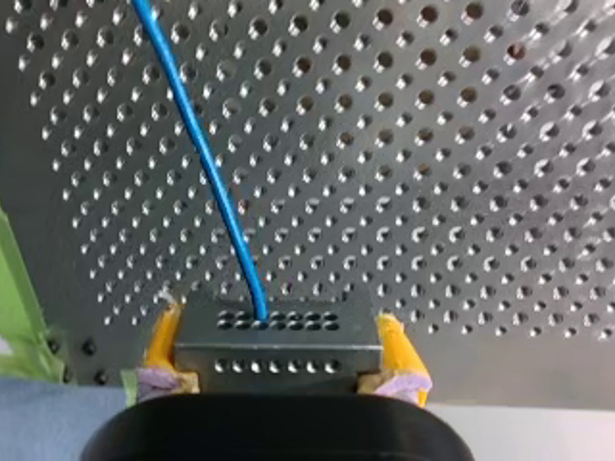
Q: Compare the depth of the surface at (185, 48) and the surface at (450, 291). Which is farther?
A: The surface at (450, 291) is the farther one.
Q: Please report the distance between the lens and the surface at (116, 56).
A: Approximately 301 mm.
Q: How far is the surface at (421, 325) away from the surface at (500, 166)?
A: Estimated: 114 mm.
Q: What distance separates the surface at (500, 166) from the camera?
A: It's 314 mm away.
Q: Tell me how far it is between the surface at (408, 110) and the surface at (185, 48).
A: 118 mm or so.
